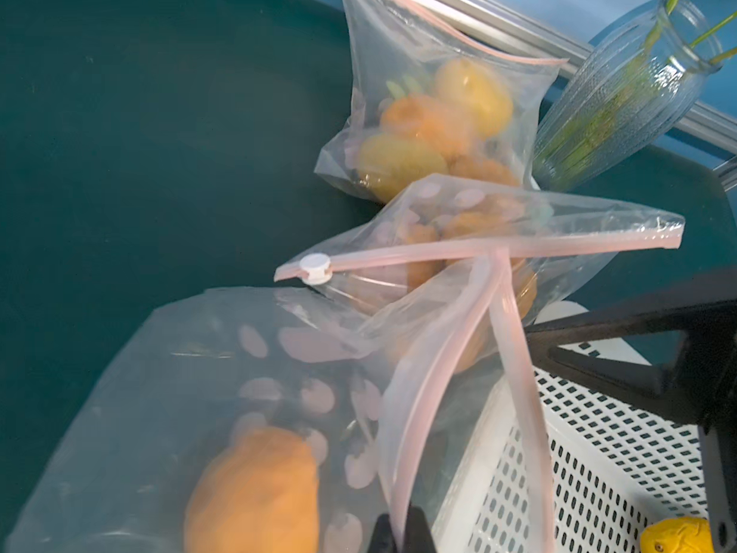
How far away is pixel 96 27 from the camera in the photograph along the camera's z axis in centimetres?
34.3

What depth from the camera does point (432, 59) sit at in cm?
36.0

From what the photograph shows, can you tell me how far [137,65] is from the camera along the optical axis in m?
0.343

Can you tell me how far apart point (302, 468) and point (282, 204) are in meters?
0.194

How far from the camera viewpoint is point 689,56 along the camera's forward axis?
0.302 metres

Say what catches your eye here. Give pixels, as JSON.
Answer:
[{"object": "pink zip strip", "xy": [429, 372]}]

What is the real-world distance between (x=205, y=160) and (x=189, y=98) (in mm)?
56

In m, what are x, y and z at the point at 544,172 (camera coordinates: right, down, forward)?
(0.197, -0.107, 0.429)

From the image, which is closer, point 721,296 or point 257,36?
point 721,296

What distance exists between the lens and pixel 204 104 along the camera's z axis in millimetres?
351

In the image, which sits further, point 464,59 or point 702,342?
point 464,59

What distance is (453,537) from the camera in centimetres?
22.0

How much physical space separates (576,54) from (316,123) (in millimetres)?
311

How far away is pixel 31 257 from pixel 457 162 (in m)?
0.312

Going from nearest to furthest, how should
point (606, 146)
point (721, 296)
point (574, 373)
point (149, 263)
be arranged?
point (721, 296) < point (574, 373) < point (149, 263) < point (606, 146)

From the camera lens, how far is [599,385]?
158 millimetres

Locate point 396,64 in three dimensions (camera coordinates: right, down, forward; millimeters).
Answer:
(27, -177, 360)

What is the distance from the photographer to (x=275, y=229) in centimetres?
33.6
